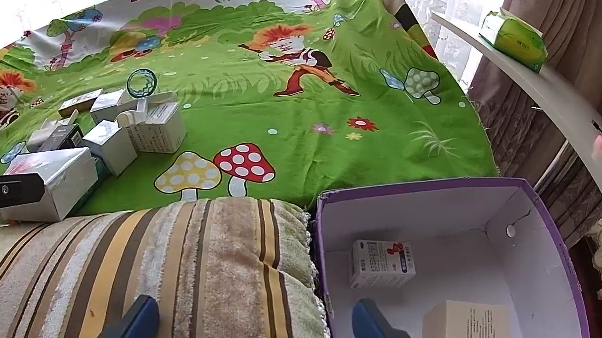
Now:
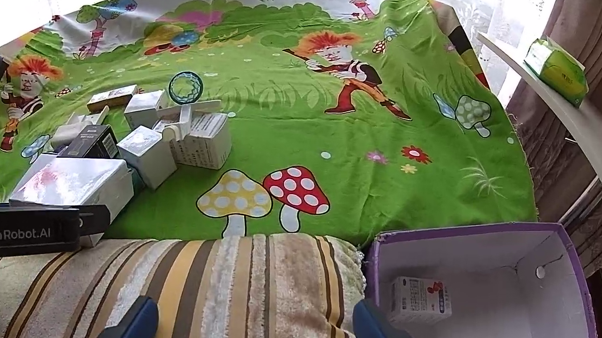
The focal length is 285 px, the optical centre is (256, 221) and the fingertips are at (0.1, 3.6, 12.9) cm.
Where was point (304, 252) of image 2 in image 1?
[241, 206]
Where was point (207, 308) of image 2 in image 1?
[147, 250]
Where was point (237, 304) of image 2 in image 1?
[173, 247]
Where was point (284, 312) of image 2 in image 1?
[216, 251]
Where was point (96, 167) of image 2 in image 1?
[62, 156]
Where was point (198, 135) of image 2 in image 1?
[152, 122]
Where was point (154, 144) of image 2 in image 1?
[114, 133]
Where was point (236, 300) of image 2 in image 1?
[173, 243]
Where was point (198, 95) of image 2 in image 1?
[153, 89]
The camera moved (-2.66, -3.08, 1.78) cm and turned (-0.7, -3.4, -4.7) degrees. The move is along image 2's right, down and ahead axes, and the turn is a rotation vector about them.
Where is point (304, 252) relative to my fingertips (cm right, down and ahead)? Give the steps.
Same point in image 1: (241, 206)
Lens distortion: small
With the camera's turn undone = (241, 206) rotated by (0.7, 3.4, 4.7) degrees = (259, 202)
Disparity in y = 202 − 252 = -50 px
Pixels from centre = 202 − 221 = -19 px
Depth = (focal length × move down − pixels from centre × move ahead) / disparity = (285 × (-3.08) − (-19) × 1.78) / (-50) = (-877.8 − (-33.82)) / (-50) = -843.98 / (-50) = 16.9 cm
Right of the camera = (x − centre x) × depth / focal length = (304 − 256) × 16.9 / 285 = 2.8 cm
Down from the camera = (y − centre y) × depth / focal length = (252 − 221) × 16.9 / 285 = 1.8 cm
From the fingertips = (right, down, depth) − fingertips = (2.8, 1.8, 16.9) − (0.1, 3.6, 12.9) = (2.7, -1.8, 4.0) cm
Is that point where the fingertips would close? no
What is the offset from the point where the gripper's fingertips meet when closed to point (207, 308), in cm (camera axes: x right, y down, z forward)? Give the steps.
Same point in image 1: (147, 250)
Lens distortion: small
With the camera's turn undone = (147, 250) rotated by (0.7, 3.4, 4.7) degrees = (164, 238)
Disparity in y = 238 − 308 = -70 px
Pixels from centre = 238 − 221 = 17 px
Depth = (focal length × move down − pixels from centre × move ahead) / disparity = (285 × (-3.08) − 17 × 1.78) / (-70) = (-877.8 − 30.26) / (-70) = -908.06 / (-70) = 13.0 cm
Right of the camera ≈ -2.4 cm
Down from the camera ≈ 4.2 cm
From the fingertips = (right, down, depth) − fingertips = (-2.4, 4.2, 13.0) − (0.1, 3.6, 12.9) = (-2.5, 0.6, 0.1) cm
Is that point where the fingertips would close? maybe
